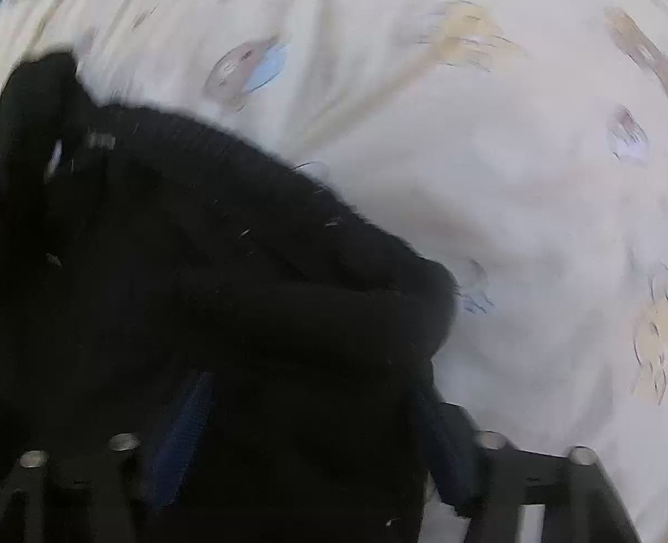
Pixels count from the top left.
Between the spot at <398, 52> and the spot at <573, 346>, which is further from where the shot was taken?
spot at <398, 52>
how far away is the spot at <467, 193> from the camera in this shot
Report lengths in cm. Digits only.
11.7
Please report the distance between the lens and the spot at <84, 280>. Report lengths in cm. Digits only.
16.1
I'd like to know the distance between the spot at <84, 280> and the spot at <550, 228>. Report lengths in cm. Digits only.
23.5
